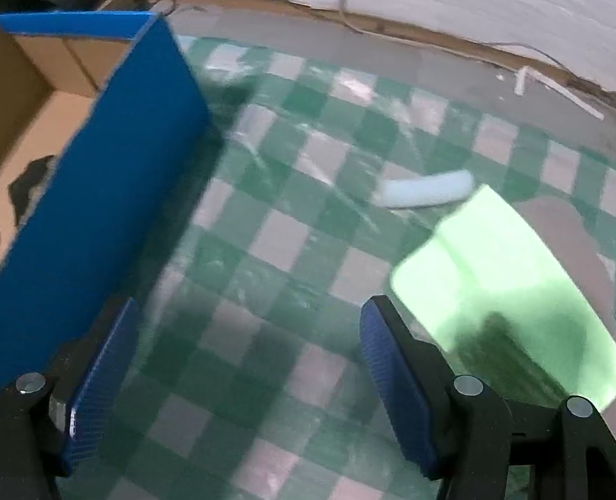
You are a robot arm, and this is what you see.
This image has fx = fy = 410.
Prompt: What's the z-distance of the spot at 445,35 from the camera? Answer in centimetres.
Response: 78.4 centimetres

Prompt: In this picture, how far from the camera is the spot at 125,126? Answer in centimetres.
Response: 22.2 centimetres

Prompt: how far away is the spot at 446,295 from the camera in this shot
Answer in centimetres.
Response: 27.0 centimetres

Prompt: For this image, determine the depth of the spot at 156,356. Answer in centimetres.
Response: 25.0 centimetres

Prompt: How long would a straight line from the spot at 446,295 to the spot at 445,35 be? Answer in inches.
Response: 29.1 inches

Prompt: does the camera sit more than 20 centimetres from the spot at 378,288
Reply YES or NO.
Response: YES

